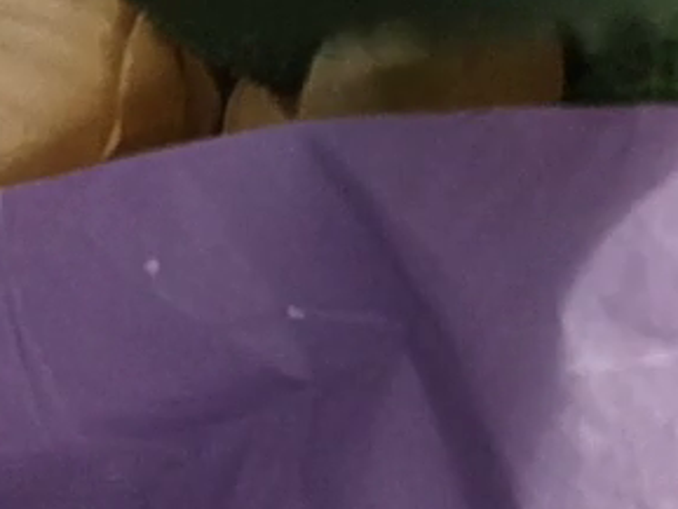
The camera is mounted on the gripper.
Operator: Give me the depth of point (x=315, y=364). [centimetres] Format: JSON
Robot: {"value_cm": 6.3}
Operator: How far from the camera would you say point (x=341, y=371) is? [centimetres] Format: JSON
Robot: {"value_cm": 6.2}
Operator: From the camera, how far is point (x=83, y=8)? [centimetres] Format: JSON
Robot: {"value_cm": 7.5}
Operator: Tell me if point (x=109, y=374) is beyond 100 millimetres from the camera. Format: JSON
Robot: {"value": false}
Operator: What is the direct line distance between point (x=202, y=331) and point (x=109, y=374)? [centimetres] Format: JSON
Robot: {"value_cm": 1.2}
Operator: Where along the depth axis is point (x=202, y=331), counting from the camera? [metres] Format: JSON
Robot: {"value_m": 0.065}
